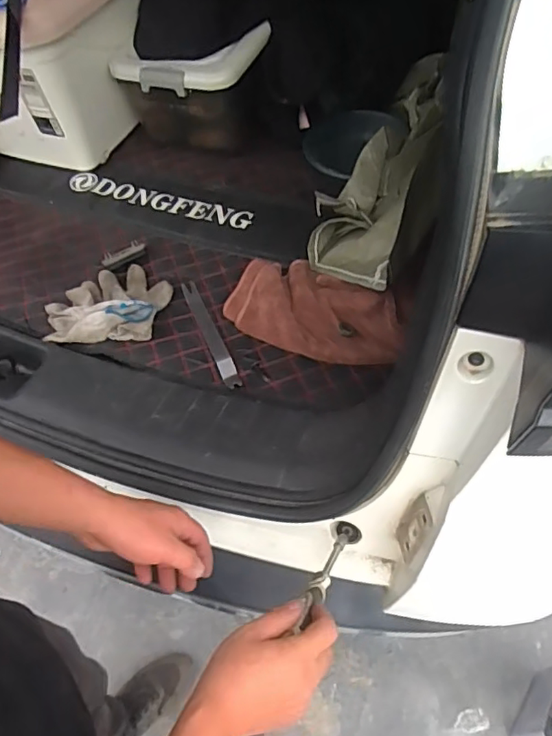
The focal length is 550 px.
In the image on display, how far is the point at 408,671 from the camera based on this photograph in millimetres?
1166

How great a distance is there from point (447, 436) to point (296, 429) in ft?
0.70

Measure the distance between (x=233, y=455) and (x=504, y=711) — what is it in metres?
0.90

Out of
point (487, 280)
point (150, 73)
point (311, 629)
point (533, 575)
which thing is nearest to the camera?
point (487, 280)

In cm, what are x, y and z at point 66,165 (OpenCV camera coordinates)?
(-40.8, -39.6, 107.7)

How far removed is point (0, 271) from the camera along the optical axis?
941 mm

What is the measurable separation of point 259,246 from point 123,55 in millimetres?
416

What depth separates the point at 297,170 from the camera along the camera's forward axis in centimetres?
103.0

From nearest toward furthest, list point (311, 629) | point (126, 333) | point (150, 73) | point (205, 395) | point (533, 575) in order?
point (311, 629) → point (533, 575) → point (205, 395) → point (126, 333) → point (150, 73)

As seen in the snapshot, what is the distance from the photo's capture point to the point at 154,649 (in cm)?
123.1

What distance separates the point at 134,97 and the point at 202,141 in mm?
144

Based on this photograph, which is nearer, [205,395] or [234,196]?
[205,395]

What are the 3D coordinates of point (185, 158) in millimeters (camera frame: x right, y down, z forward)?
(-179, -413, 1087)

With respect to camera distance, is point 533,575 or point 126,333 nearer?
point 533,575

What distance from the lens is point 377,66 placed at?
102.7cm

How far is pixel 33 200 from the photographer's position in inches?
41.17

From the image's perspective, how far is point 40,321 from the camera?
854 mm

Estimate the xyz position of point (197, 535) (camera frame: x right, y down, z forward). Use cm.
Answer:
(-7.7, 16.4, 54.0)

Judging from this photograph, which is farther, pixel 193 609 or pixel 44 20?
pixel 193 609

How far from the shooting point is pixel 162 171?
1.07 metres

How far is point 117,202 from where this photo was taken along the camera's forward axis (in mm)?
1023

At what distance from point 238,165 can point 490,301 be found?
0.76 metres

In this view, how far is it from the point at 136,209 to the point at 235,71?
292mm
